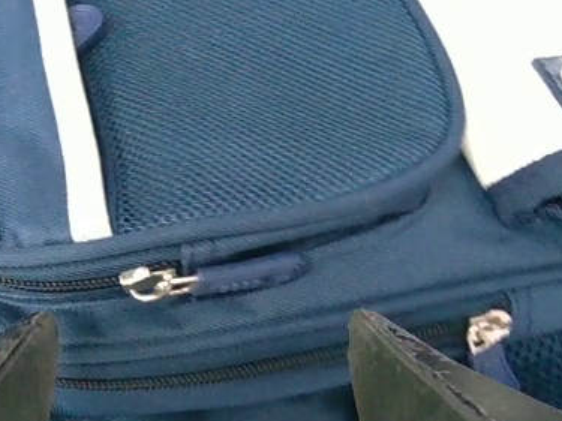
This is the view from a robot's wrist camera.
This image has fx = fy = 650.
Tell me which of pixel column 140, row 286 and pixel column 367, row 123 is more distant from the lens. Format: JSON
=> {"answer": "pixel column 367, row 123"}
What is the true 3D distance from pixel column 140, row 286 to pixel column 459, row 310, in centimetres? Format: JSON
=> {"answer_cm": 8.5}
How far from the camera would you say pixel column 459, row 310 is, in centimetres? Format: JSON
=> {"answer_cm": 17.8}
